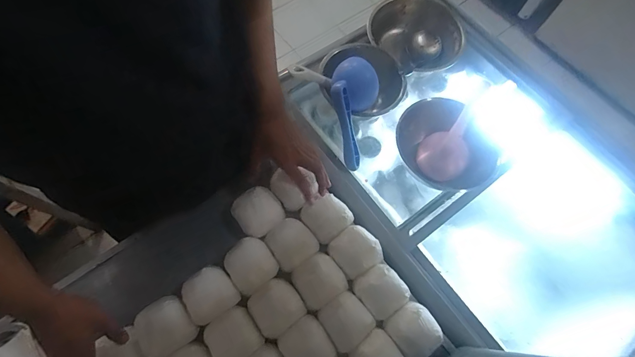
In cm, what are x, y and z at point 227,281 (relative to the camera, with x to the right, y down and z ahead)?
(-15.6, 17.7, 56.7)

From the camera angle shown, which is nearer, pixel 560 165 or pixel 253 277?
pixel 253 277

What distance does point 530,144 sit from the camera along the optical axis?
101.6 cm

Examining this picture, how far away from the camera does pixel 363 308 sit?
55.4 cm

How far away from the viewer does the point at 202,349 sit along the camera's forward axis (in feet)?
1.735

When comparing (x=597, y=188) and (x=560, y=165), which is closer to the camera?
(x=597, y=188)

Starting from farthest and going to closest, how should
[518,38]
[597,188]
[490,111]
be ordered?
[518,38] > [490,111] > [597,188]

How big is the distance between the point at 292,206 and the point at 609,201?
78.2 centimetres

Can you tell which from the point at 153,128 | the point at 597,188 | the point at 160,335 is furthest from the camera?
the point at 597,188

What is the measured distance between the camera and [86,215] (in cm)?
56.8

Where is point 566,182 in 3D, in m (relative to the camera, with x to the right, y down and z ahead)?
(0.695, 0.010, 0.917)

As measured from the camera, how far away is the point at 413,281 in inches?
23.29

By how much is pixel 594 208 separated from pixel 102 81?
3.821 ft

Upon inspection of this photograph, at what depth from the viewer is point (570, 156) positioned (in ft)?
2.943

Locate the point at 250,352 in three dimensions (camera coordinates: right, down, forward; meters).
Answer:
(-0.108, 0.280, 0.530)

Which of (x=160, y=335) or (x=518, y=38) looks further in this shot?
(x=518, y=38)

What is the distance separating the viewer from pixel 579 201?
89.3cm

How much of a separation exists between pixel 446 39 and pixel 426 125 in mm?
310

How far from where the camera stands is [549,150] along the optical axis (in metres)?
0.981

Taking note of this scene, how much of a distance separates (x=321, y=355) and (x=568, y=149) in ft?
2.835

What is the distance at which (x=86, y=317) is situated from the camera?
47.8 cm

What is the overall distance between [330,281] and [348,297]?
0.133 feet

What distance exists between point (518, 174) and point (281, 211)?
2.819 ft
